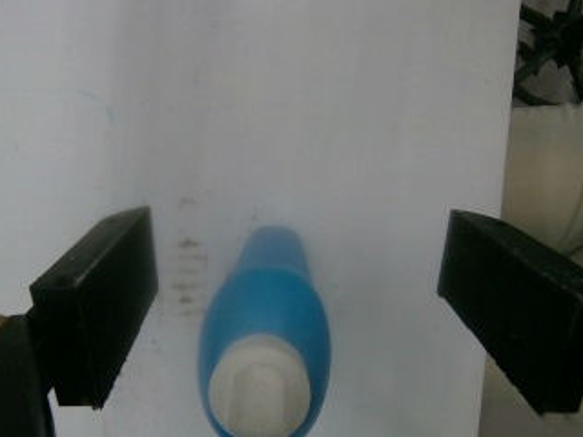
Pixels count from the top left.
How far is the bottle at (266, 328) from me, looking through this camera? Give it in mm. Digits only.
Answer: 134
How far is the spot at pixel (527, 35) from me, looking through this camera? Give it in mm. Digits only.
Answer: 851
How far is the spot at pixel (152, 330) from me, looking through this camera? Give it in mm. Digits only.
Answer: 312
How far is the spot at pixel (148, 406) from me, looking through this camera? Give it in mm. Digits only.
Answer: 317
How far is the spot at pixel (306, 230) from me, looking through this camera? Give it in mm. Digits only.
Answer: 308
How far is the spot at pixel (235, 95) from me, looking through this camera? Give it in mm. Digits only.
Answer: 298
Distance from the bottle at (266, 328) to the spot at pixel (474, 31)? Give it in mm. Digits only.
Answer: 279
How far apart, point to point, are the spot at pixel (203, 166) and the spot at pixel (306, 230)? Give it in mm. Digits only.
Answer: 94
